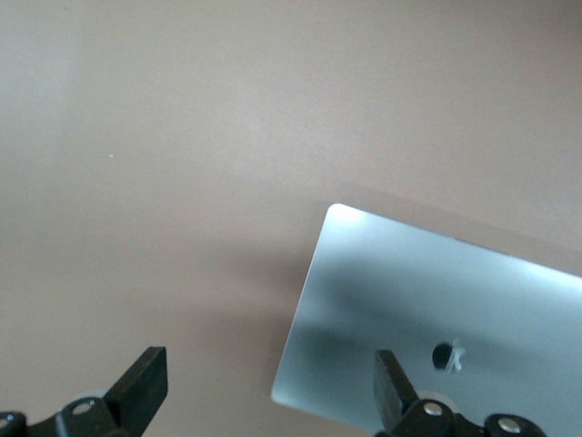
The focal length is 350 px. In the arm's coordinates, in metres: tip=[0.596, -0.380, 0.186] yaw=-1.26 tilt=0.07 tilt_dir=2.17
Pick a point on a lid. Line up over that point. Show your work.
Lid: at (436, 310)
Spot straight below the gripper: (295, 264)
Gap right in the image ≈ 0.137 m
Gap up in the image ≈ -0.046 m
Image right, in the arm's axes = (cos(yaw), sin(yaw)) = (cos(-1.26), sin(-1.26)) = (0.306, -0.952)
Image up, in the arm's axes = (-sin(yaw), cos(yaw)) = (0.952, 0.306)
Move = gap right × image right + gap up × image up = 0.137 × (0.306, -0.952) + (-0.046) × (0.952, 0.306) = (-0.002, -0.145) m
Target = tip + move = (0.596, -0.380) + (-0.002, -0.145) = (0.594, -0.525) m
Length of the move = √((-0.002)² + (-0.145)²) = 0.145 m
Lined up to begin with (within 0.02 m)? 0.145 ≥ 0.02, so no
